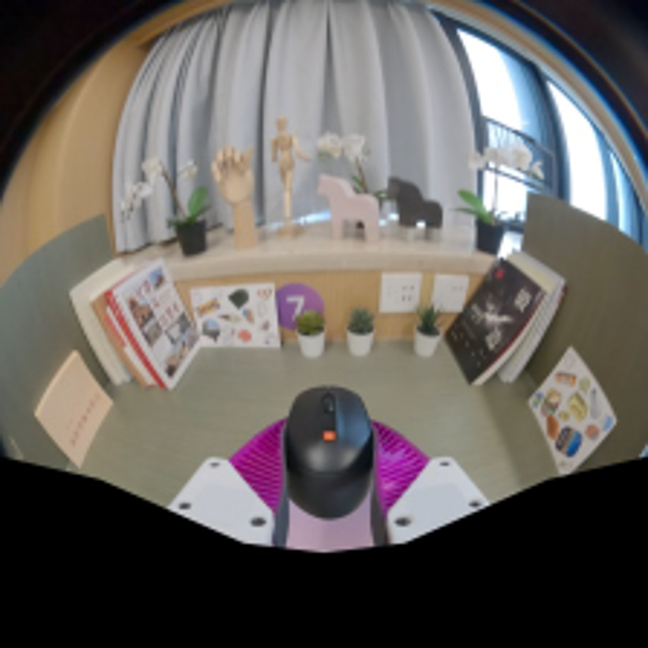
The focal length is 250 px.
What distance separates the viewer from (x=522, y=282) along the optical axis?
376 mm

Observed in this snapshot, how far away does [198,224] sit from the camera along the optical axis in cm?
52.6

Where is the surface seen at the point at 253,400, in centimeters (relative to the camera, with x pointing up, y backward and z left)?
(-14.5, -44.7, 13.4)

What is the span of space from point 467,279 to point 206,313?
0.610m

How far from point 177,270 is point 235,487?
1.861 feet

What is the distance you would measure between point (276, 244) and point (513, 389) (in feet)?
2.058

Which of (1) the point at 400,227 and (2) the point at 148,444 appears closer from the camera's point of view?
(2) the point at 148,444

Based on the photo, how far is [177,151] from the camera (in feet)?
1.962

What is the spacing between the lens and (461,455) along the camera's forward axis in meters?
0.316

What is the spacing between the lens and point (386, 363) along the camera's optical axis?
0.521 meters

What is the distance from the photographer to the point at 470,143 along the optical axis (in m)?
0.612

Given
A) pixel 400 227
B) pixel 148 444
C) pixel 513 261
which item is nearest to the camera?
pixel 148 444

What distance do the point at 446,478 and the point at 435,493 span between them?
0.037 feet

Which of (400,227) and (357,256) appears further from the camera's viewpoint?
(400,227)

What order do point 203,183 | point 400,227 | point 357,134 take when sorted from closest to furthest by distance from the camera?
point 400,227 < point 357,134 < point 203,183

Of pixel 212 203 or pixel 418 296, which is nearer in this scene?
pixel 418 296

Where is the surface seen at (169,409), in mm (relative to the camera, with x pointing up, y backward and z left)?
(-174, -417, 312)

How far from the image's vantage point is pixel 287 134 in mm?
491

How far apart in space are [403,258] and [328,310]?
197 millimetres

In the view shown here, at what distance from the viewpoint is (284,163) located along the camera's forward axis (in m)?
0.544

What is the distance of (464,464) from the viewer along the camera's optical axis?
303 millimetres

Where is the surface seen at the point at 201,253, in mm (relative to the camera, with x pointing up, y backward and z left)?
(174, -561, 307)

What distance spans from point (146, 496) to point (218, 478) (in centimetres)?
36.6
